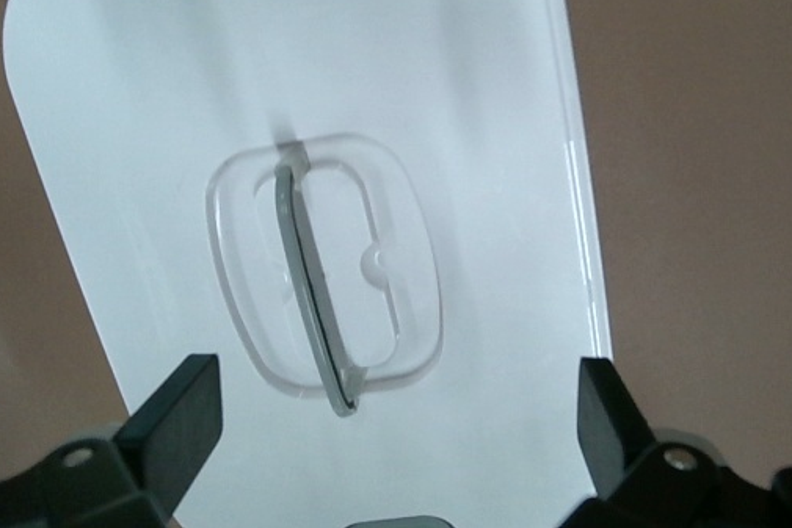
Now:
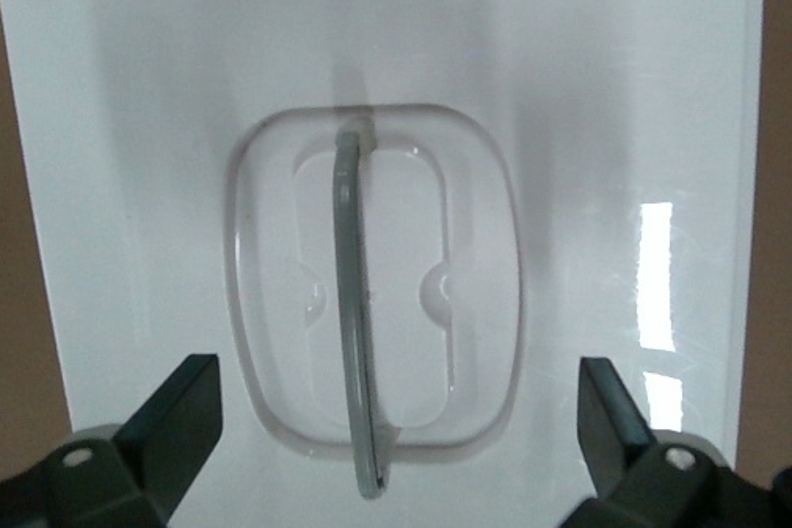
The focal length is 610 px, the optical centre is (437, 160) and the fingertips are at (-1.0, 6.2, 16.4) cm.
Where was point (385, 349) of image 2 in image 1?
[343, 312]
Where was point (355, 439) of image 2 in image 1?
[325, 385]
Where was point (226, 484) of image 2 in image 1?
[240, 426]
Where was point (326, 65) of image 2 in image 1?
[263, 115]
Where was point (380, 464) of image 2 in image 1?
[351, 398]
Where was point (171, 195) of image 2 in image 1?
[168, 226]
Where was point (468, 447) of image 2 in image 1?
[416, 374]
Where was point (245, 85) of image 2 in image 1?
[207, 138]
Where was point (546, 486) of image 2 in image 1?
[478, 396]
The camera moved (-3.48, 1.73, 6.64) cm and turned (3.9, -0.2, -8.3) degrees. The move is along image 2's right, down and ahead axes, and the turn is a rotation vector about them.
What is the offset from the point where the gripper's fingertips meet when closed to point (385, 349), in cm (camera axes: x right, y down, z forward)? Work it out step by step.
Match in image 1: (343, 312)
Lens distortion: small
Corrected for the turn = (343, 312) rotated by (-3.9, 0.2, 8.3) degrees = (319, 341)
Parallax in x = 319 − 385 = -66 px
Pixels from centre = 319 − 437 = -118 px
Depth = (focal length × move right − pixels from centre × move ahead) / parallax = (610 × (-3.48) − (-118) × 6.64) / (-66) = (-2122.8 − (-783.52)) / (-66) = -1339.28 / (-66) = 20.3 cm
Right of the camera = (x − centre x) × depth / focal length = (385 − 437) × 20.3 / 610 = -1.7 cm
Down from the camera = (y − centre y) × depth / focal length = (349 − 160) × 20.3 / 610 = 6.3 cm
Offset = (right, down, depth) − fingertips = (-1.7, 6.3, 20.3) − (-1.0, 6.2, 16.4) = (-0.7, 0.1, 3.9) cm
Between the fingers? no
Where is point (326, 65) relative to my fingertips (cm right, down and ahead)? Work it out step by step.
Match in image 1: (263, 115)
Lens distortion: small
Corrected for the turn = (263, 115) rotated by (-3.9, 0.2, 8.3) degrees = (271, 132)
Parallax in y = 132 − 65 = 67 px
Pixels from centre = 132 − 160 = -28 px
Depth = (focal length × move down − pixels from centre × move ahead) / parallax = (610 × 1.73 − (-28) × 6.64) / 67 = (1055.3 − (-185.92)) / 67 = 1241.22 / 67 = 18.5 cm
Right of the camera = (x − centre x) × depth / focal length = (326 − 437) × 18.5 / 610 = -3.4 cm
Down from the camera = (y − centre y) × depth / focal length = (65 − 160) × 18.5 / 610 = -2.9 cm
Offset = (right, down, depth) − fingertips = (-3.4, -2.9, 18.5) − (-1.0, 6.2, 16.4) = (-2.4, -9.1, 2.1) cm
Between the fingers? no
